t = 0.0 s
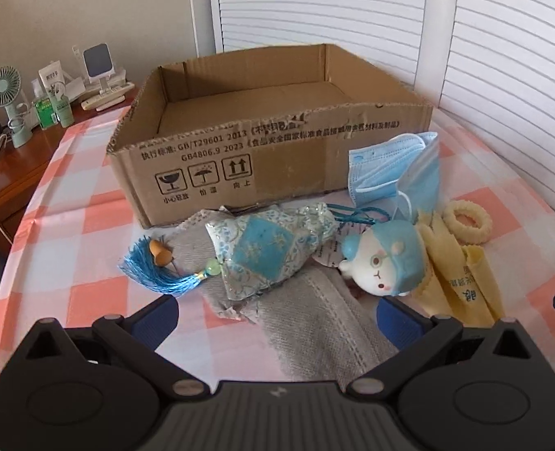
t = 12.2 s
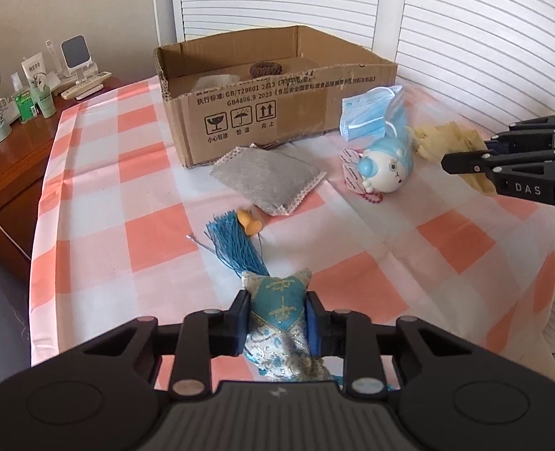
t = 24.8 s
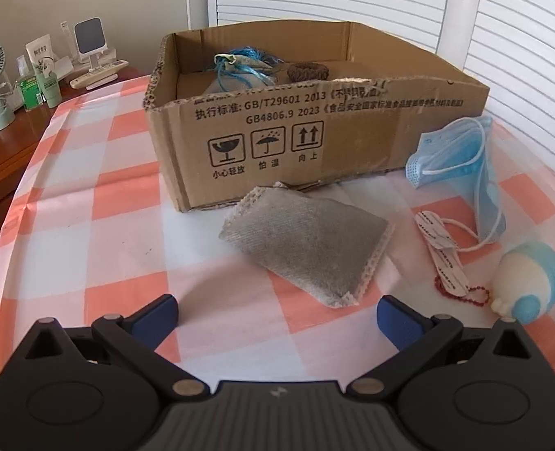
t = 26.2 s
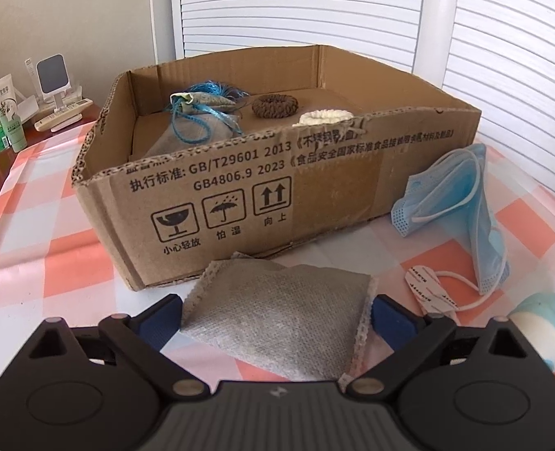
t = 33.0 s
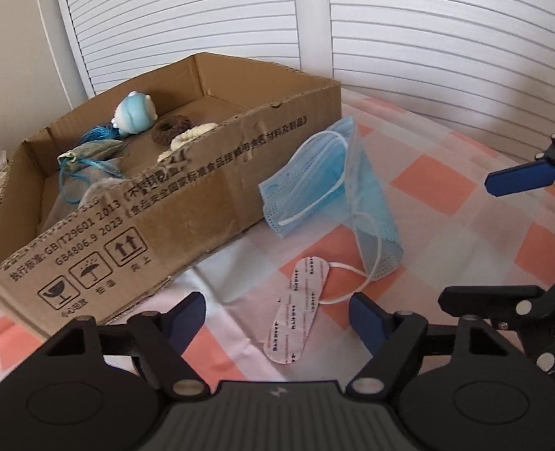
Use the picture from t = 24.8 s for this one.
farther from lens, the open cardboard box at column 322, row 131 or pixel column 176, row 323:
the open cardboard box at column 322, row 131
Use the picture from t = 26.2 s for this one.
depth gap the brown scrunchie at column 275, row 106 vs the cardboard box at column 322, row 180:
128 mm
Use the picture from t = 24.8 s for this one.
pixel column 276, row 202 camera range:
178 mm
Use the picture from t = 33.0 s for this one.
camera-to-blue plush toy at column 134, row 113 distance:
289 mm
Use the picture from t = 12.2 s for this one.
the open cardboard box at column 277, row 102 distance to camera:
271 mm
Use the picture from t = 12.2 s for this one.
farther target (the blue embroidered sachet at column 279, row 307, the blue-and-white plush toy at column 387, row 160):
the blue-and-white plush toy
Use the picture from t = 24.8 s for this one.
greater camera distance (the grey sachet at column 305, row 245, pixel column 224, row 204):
pixel column 224, row 204
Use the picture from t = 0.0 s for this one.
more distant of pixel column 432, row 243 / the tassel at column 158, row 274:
the tassel at column 158, row 274
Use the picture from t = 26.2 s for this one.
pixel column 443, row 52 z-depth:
337 mm
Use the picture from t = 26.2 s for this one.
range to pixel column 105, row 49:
669 mm
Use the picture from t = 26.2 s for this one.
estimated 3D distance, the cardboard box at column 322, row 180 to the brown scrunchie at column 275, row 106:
160 mm
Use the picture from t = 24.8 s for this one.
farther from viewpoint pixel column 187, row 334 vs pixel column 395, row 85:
pixel column 395, row 85
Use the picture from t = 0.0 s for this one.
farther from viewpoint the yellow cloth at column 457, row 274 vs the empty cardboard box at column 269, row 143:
the empty cardboard box
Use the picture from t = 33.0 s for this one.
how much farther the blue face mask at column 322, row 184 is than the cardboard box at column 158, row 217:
38 mm
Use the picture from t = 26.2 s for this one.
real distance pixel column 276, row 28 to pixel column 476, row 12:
416 mm
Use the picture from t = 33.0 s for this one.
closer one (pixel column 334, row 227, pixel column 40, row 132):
pixel column 334, row 227
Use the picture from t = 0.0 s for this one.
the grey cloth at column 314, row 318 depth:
158 mm
